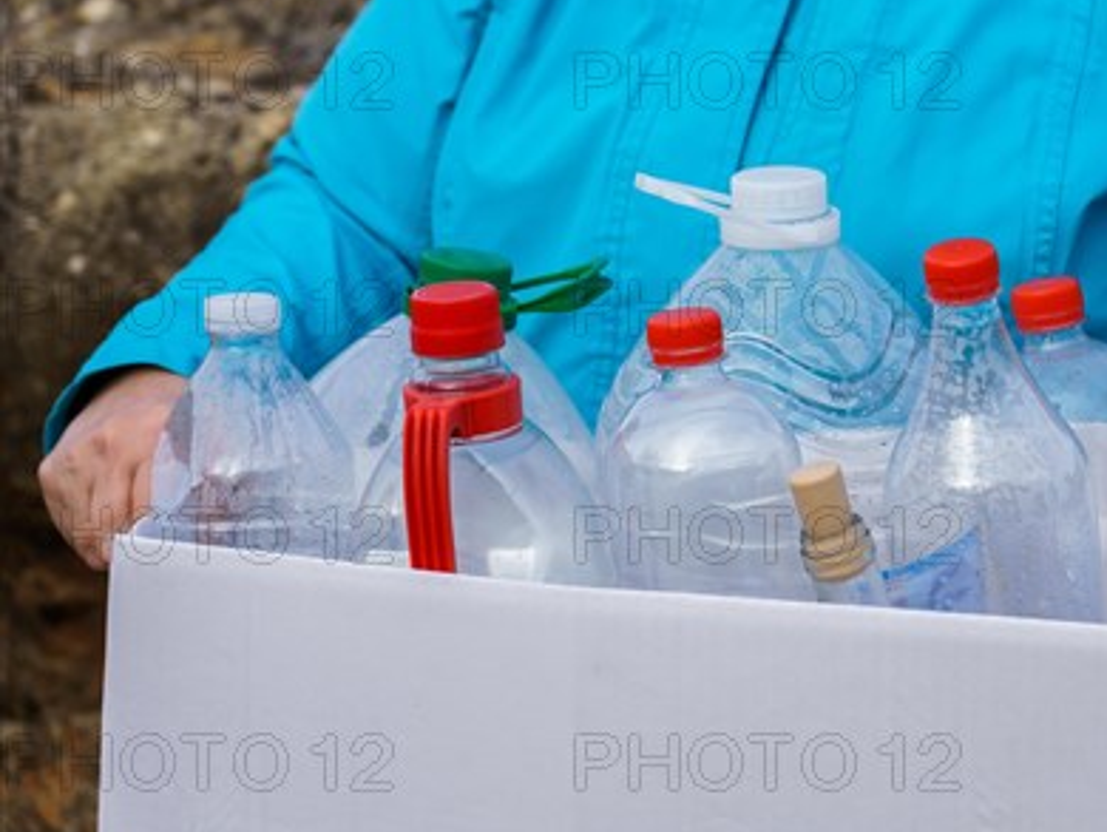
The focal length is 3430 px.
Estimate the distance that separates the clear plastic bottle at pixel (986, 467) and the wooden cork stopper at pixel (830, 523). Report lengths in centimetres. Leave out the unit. 12.1
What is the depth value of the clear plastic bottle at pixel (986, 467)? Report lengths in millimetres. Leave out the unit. 1464
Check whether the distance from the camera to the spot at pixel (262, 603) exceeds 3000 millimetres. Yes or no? No
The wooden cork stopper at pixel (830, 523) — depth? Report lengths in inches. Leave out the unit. 53.7
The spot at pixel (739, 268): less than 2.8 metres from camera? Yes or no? Yes
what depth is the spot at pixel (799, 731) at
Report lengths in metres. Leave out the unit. 1.321
